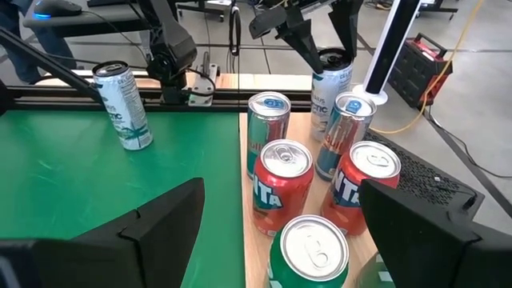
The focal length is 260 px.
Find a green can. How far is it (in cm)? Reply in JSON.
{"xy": [308, 259], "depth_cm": 19.6}
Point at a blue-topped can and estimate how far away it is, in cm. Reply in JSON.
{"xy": [354, 109], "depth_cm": 32.3}
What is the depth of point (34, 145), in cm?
48.6
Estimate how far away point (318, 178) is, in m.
0.407
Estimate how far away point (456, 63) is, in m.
2.842
